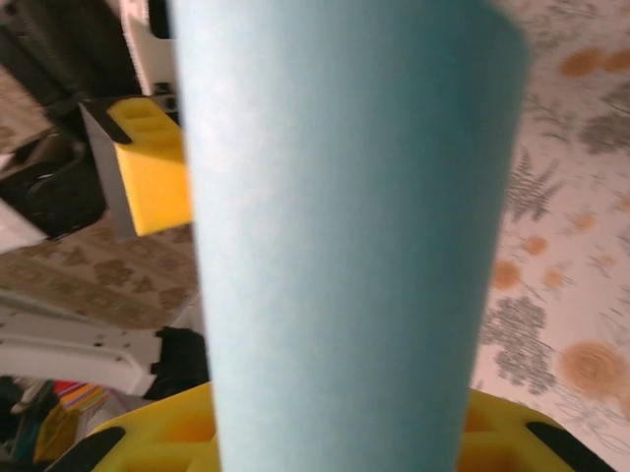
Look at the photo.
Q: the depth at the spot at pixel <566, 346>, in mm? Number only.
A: 304
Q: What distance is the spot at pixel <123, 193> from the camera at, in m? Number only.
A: 0.139
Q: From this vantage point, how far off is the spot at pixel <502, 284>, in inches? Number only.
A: 14.3
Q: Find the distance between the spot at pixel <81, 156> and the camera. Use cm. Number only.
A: 24.8
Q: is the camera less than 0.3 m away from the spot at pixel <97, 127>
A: Yes
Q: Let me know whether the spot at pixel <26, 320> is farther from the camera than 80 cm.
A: No
